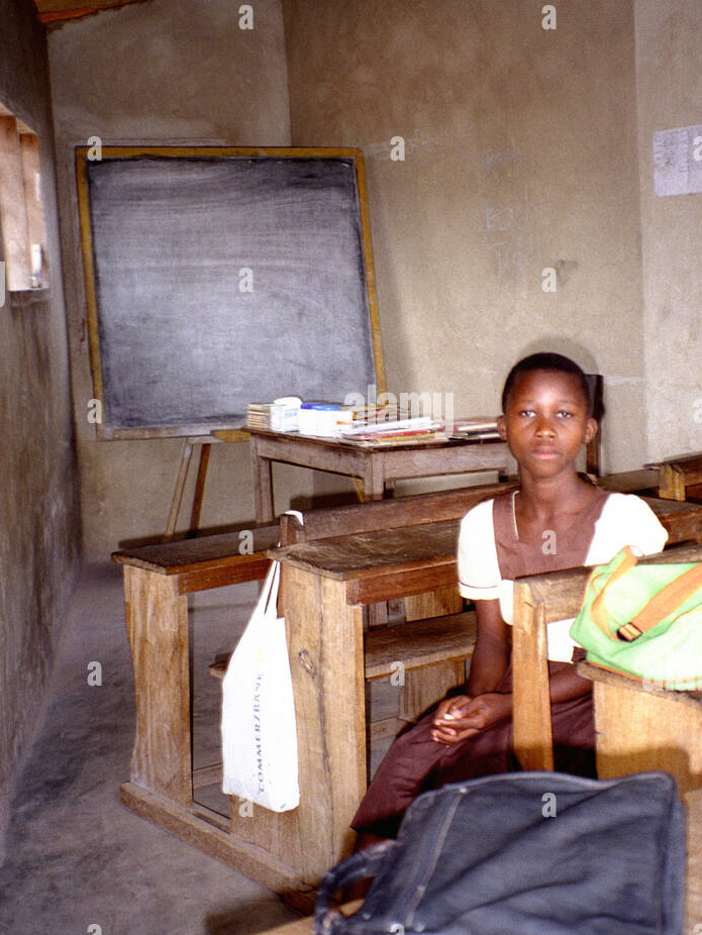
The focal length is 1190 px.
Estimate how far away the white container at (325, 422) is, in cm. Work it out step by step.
Edge pixels: (297, 418), (352, 422)
Actual span ≈ 21.2 cm
Span in the image = √((352 − 297)² + (422 − 418)²) = 55 px
Depth = focal length × actual span / span in the image = 1190 × 21.2 / 55 = 458.7 cm
